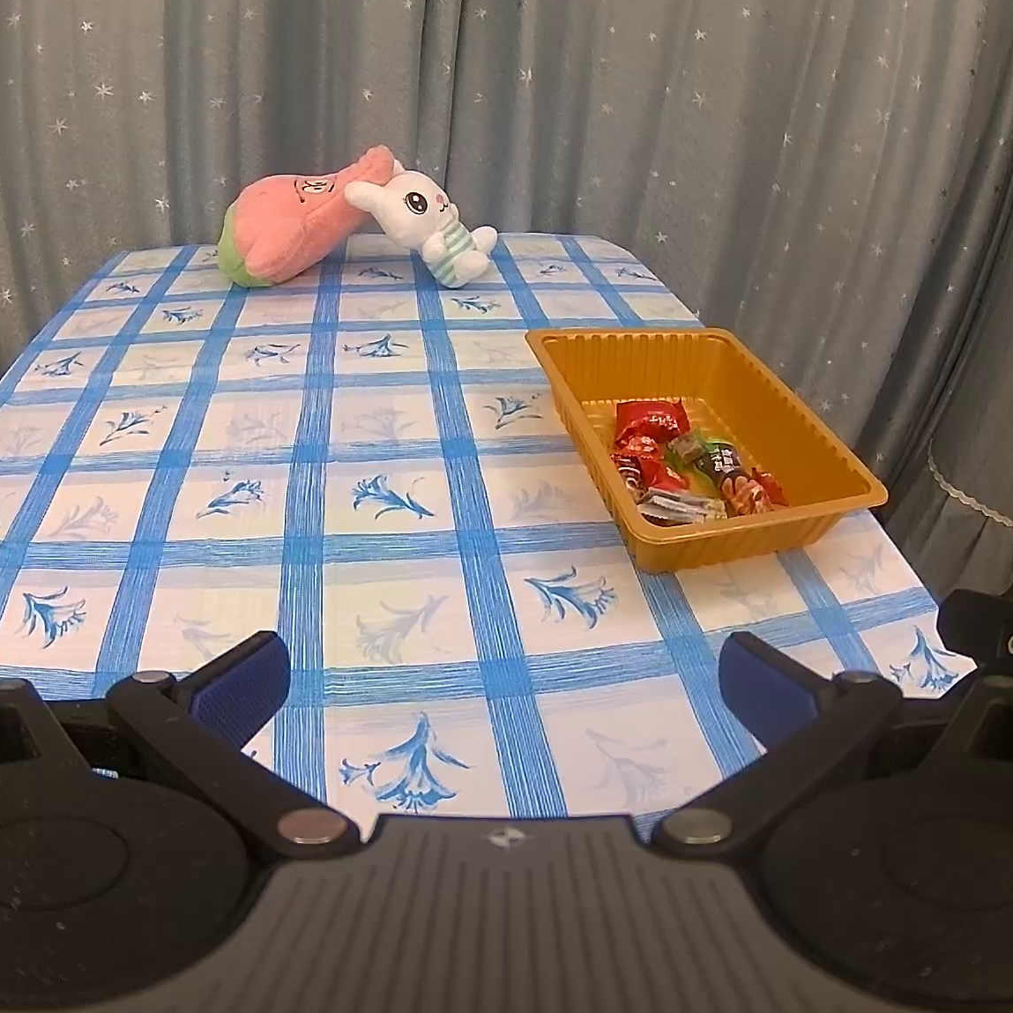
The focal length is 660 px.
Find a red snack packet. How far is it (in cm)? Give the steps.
Pixel: (657, 419)
Opposite edges: (616, 422), (688, 422)
Apparent span = 688 - 616 = 72 px
Real span ≈ 6.2 cm
Depth = focal length · real span / apparent span = 660 · 6.2 / 72 = 56.8 cm
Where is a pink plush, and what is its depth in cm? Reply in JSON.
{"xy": [285, 224], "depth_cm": 68.5}
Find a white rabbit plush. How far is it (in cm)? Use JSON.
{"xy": [417, 216], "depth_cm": 70.0}
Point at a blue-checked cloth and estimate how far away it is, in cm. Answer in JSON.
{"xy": [338, 458], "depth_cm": 50.8}
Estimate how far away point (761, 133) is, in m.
0.989
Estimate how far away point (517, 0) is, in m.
0.745
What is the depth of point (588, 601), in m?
0.414
